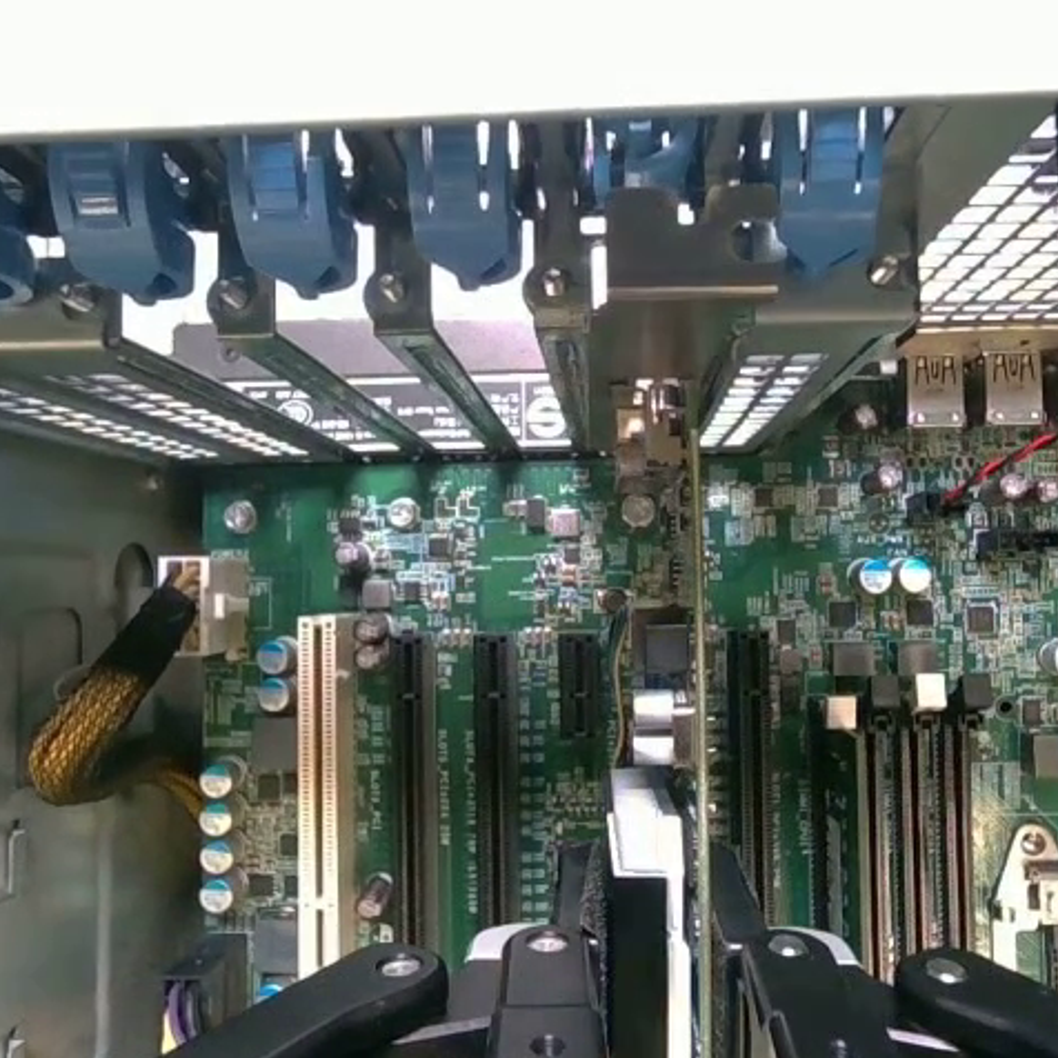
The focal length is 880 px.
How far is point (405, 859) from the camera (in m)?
0.215
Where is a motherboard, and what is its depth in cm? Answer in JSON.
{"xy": [936, 645], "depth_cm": 21.2}
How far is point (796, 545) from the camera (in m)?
0.216
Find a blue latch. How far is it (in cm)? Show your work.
Location: (458, 201)
Opposite edges: (412, 211), (511, 200)
Size in pixels = sqrt((511 - 412)^2 + (211 - 200)^2) = 100 px
Actual size: about 1.1 cm
Distance = focal length * actual size / size in pixels = 880 * 1.1 / 100 = 9.7 cm
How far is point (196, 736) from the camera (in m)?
0.220
